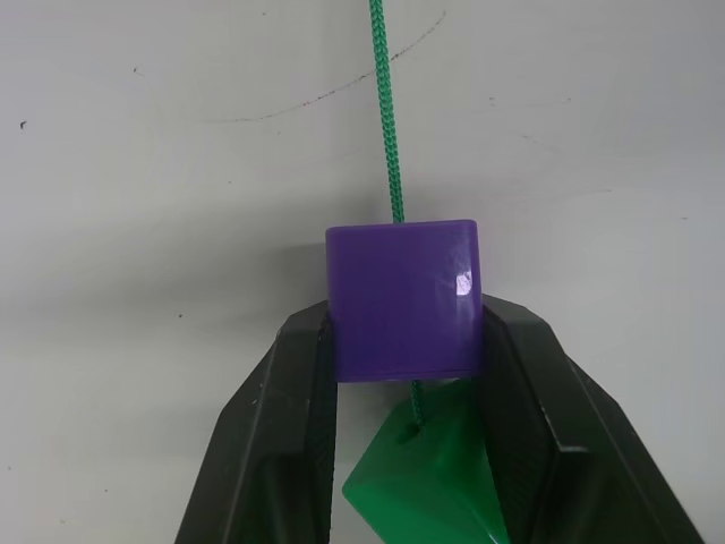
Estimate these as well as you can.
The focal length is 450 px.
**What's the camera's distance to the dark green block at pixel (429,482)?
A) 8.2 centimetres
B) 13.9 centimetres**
A

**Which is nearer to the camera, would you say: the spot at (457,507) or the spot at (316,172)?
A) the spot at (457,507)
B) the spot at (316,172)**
A

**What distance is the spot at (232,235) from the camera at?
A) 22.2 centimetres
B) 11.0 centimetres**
B

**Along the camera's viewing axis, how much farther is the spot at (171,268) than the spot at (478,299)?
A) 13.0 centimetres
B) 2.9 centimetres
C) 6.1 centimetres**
B

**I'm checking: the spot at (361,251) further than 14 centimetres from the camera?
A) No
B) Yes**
A

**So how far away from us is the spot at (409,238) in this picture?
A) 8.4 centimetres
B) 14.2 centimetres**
A

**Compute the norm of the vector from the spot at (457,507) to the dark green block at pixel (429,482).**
0.6 centimetres.

